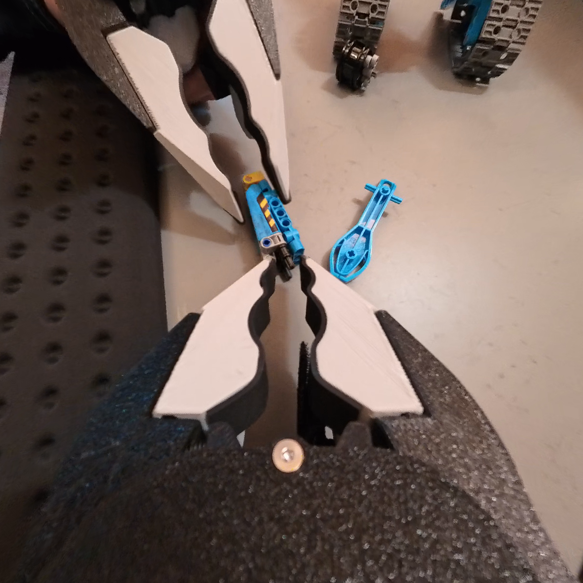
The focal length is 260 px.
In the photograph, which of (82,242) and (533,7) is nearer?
(82,242)

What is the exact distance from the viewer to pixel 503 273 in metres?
0.184

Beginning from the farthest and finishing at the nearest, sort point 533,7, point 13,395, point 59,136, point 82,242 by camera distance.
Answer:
point 533,7 → point 59,136 → point 82,242 → point 13,395

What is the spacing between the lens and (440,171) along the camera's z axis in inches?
8.35

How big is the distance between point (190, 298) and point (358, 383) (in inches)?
5.09

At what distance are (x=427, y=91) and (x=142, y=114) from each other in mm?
250

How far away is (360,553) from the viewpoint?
0.041m

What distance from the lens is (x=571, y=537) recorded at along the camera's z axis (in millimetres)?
136

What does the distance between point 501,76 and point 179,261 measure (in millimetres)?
346

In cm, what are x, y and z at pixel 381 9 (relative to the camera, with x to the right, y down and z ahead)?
(7.2, -22.7, 21.0)

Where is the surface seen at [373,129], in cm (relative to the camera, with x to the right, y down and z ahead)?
(7.0, -13.8, 22.4)

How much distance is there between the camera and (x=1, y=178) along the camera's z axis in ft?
0.549

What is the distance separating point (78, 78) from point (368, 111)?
0.235 metres

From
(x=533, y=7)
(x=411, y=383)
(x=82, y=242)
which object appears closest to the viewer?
(x=411, y=383)

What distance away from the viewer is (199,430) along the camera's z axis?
0.062 meters

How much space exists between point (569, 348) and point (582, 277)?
56 millimetres

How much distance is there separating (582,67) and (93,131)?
1.490 ft

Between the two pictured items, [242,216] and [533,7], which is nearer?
[242,216]

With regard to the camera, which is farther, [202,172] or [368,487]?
[202,172]

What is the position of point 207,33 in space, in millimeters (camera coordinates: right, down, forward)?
(-42, -127, 128)

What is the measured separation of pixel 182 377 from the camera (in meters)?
0.072

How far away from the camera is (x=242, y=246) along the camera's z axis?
0.598 ft

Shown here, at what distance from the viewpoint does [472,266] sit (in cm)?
18.5
